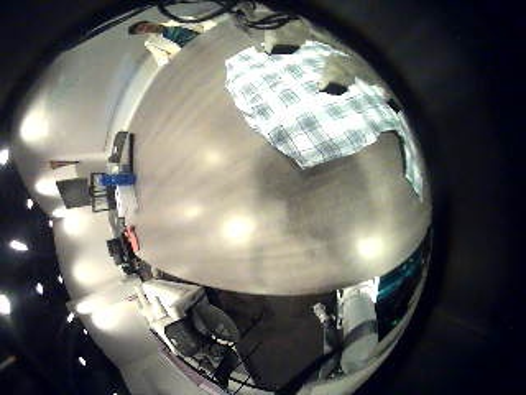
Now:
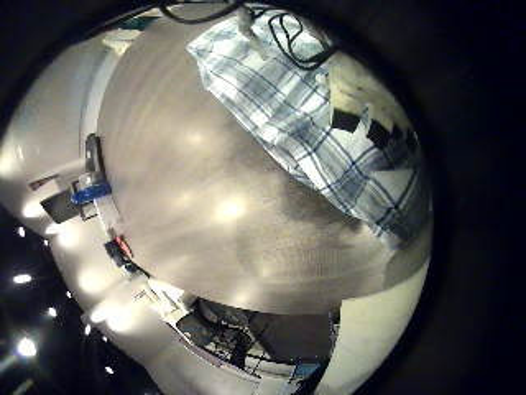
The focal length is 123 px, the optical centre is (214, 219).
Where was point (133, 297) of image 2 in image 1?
[123, 298]
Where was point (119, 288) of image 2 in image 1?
[110, 287]
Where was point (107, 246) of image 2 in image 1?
[110, 242]
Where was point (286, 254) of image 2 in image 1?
[281, 223]
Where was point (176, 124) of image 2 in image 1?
[212, 132]
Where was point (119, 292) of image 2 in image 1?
[110, 290]
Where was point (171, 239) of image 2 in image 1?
[188, 221]
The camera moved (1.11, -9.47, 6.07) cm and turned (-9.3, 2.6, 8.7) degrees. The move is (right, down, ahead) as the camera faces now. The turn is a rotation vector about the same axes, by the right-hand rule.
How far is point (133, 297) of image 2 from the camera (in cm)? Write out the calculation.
Same point in image 1: (123, 298)
Lens distortion: too large to triangulate
Depth ≈ 323.9 cm
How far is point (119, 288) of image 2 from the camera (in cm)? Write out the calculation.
Same point in image 1: (110, 287)
Lens distortion: too large to triangulate
Depth ≈ 316.0 cm
